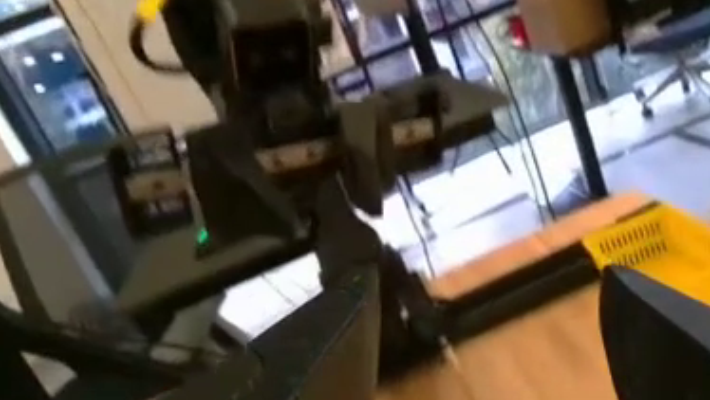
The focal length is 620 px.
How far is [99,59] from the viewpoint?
3.060 metres

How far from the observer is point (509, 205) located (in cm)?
302.7

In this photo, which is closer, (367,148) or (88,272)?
(367,148)

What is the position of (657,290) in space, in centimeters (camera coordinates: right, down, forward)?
(4.5, 1.4, 8.7)

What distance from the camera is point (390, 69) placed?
3338 millimetres

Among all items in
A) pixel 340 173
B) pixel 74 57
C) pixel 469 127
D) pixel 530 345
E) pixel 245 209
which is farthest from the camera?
pixel 74 57

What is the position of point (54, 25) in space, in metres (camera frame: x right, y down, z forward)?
(-1.530, -0.904, 3.373)

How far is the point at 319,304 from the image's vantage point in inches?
3.52

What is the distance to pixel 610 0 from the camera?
6.879 ft

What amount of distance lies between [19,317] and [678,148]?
9.789 ft

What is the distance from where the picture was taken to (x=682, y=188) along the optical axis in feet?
8.290

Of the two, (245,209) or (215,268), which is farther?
(215,268)

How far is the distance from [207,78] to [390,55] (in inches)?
119.17

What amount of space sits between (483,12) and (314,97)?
335.8 centimetres

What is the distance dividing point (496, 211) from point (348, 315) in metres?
3.028

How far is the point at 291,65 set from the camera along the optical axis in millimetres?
353

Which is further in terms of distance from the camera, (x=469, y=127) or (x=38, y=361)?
(x=469, y=127)

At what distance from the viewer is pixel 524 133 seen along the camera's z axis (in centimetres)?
353.9

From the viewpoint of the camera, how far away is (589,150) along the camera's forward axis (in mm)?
2674

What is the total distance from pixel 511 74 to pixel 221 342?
2542 millimetres

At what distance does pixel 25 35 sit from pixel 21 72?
0.204m

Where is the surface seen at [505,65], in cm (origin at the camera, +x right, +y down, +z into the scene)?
(88.2, -78.4, 347.5)

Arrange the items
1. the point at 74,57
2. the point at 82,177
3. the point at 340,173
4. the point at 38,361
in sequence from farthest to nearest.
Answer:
1. the point at 74,57
2. the point at 82,177
3. the point at 38,361
4. the point at 340,173
